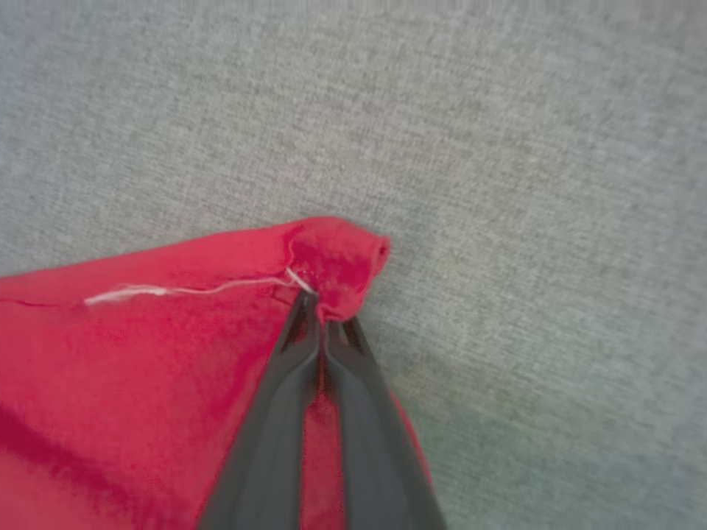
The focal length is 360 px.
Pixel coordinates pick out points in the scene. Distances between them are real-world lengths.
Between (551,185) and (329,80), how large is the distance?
0.203 feet

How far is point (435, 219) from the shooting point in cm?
9.6

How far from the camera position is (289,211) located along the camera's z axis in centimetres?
9.8

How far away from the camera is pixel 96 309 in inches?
3.97

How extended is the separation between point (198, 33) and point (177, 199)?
0.048 meters

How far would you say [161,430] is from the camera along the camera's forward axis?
10.3cm

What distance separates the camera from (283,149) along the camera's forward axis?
0.097m

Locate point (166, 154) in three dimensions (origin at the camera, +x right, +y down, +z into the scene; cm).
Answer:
(-5.5, -3.3, 10.0)

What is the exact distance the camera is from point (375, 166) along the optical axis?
3.79 inches

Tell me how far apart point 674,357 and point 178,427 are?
0.132 metres

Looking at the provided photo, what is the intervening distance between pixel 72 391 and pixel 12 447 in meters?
0.034

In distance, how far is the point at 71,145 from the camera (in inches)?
4.01

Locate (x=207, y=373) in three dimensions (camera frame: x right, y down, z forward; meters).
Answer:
(-0.042, 0.031, 0.100)

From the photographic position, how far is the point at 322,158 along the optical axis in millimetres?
97

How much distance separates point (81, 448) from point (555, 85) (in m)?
0.172

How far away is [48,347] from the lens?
10.3 centimetres

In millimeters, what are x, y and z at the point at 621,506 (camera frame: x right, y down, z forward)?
(69, 62, 98)

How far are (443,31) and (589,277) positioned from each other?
71 millimetres
